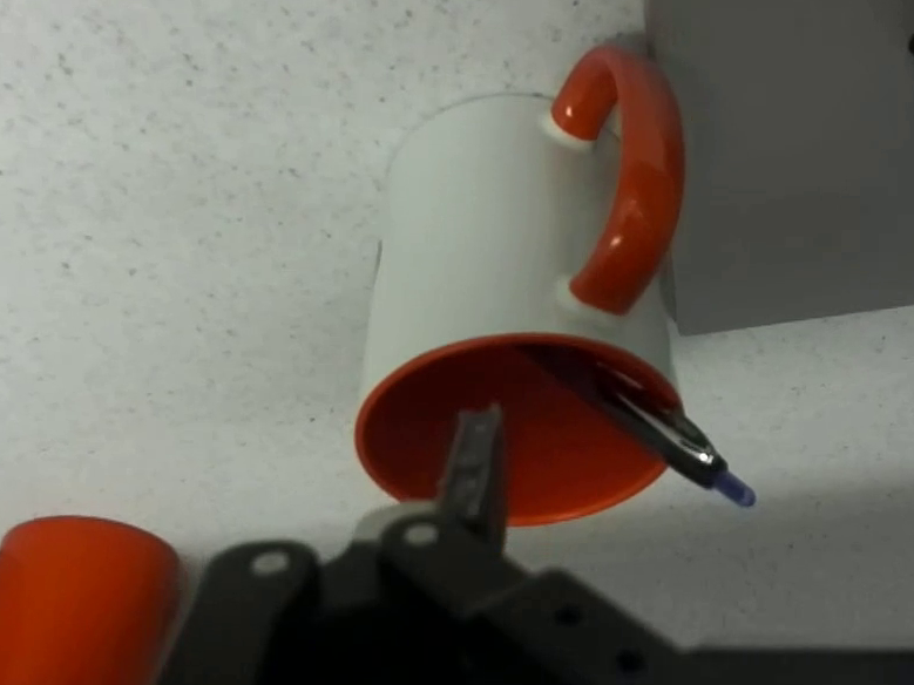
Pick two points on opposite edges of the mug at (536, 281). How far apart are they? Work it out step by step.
Physical span ≈ 7.5 cm
Endpoints: (379, 262), (661, 297)
Span in the image = √((661 − 379)² + (297 − 262)²) = 284 px
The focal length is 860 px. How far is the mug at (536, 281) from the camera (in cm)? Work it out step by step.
Depth = focal length × physical span ÷ span in the image = 860 × 7.5 ÷ 284 = 22.7 cm
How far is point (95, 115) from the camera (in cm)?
25.1
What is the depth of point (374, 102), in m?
0.25
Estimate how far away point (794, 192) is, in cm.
26.2
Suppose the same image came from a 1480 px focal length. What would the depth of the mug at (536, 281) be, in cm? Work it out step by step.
Depth = focal length × physical span ÷ span in the image = 1480 × 7.5 ÷ 284 = 39.1 cm
